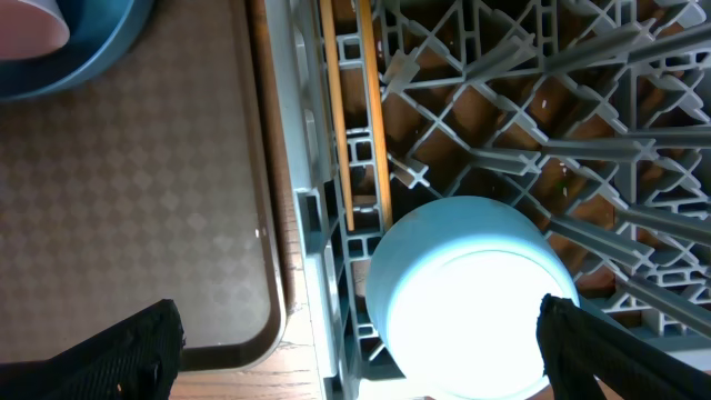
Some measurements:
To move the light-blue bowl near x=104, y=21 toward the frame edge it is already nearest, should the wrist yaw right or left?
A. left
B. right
B
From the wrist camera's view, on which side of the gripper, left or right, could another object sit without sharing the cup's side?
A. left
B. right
A
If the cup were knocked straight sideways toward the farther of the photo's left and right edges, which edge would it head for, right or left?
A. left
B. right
A
